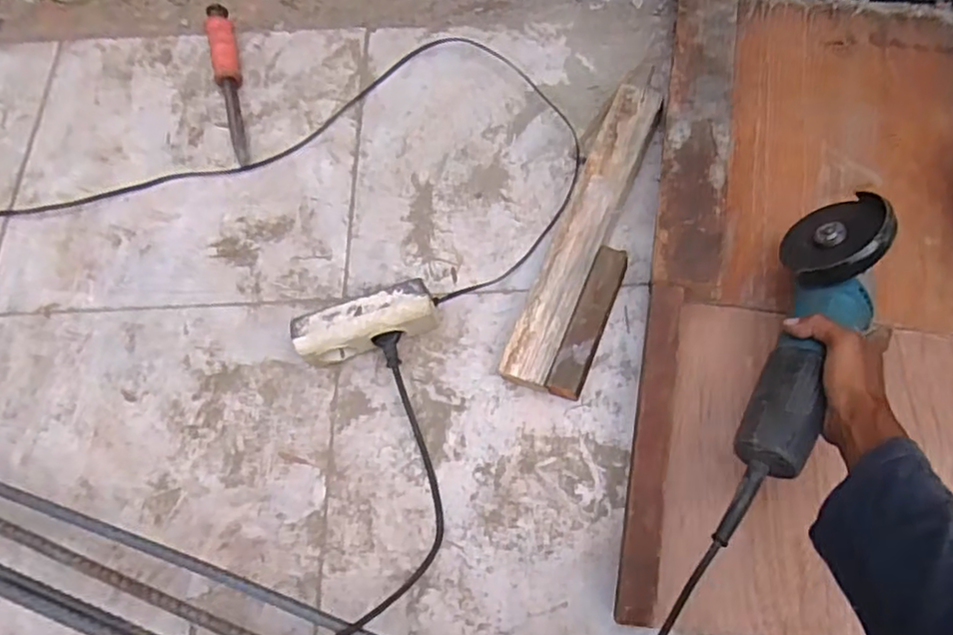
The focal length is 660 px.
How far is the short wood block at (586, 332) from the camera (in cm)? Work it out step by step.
Edges: (617, 249), (559, 396)
True span ≈ 16.1 cm
Span in the image = √((617 − 559)² + (396 − 249)²) = 158 px
Distance = focal length × true span ÷ span in the image = 660 × 16.1 ÷ 158 = 67.3 cm
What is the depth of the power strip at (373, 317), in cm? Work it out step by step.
Edges: (293, 348), (434, 301)
True span ≈ 15.1 cm
Span in the image = √((434 − 293)² + (348 − 301)²) = 149 px
Distance = focal length × true span ÷ span in the image = 660 × 15.1 ÷ 149 = 66.9 cm
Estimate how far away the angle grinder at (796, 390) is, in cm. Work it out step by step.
Edges: (816, 209), (726, 545)
True span ≈ 30.5 cm
Span in the image = √((816 − 726)² + (545 − 209)²) = 348 px
Distance = focal length × true span ÷ span in the image = 660 × 30.5 ÷ 348 = 57.8 cm
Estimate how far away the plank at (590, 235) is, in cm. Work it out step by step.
Edges: (643, 87), (519, 382)
True span ≈ 35.0 cm
Span in the image = √((643 − 519)² + (382 − 87)²) = 320 px
Distance = focal length × true span ÷ span in the image = 660 × 35.0 ÷ 320 = 72.2 cm
